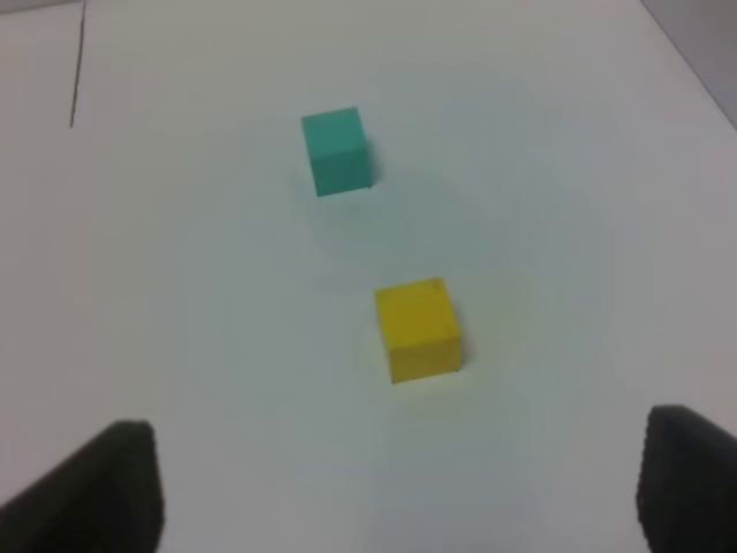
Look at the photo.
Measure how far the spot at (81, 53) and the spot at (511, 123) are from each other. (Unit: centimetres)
Around 37.5 cm.
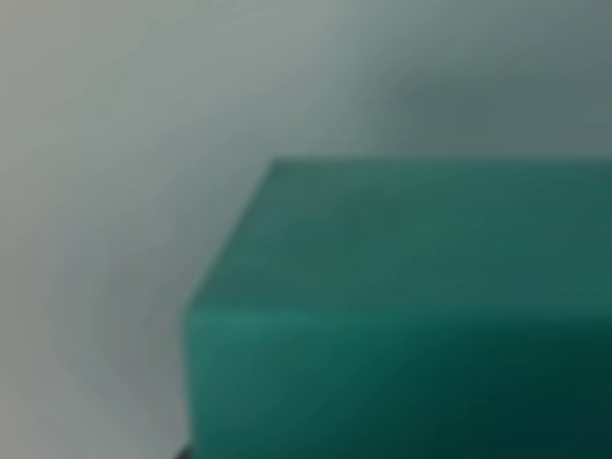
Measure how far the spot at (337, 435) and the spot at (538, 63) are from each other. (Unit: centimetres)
Around 8.7 cm.
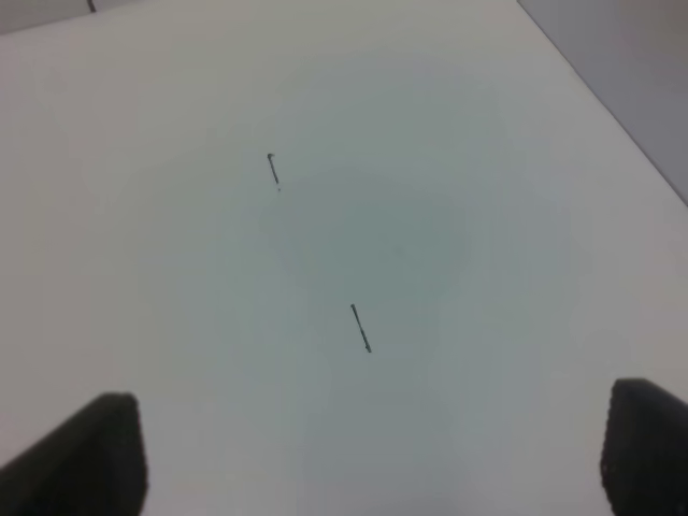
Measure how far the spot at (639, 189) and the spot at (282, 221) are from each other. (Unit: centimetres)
Around 25.8 cm.
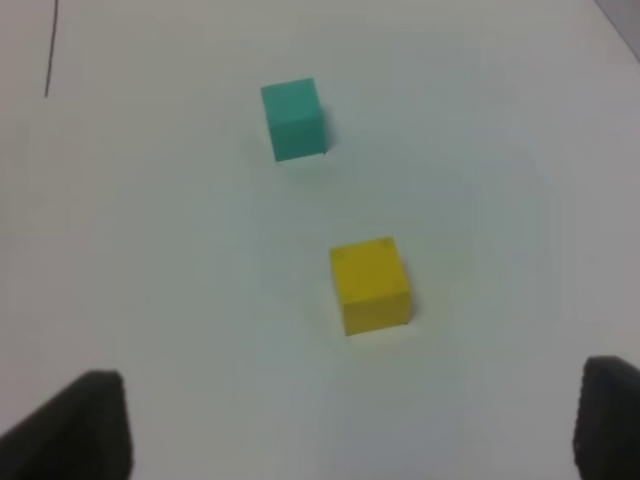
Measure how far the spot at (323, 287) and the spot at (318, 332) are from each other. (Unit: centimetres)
Around 3.3 cm.
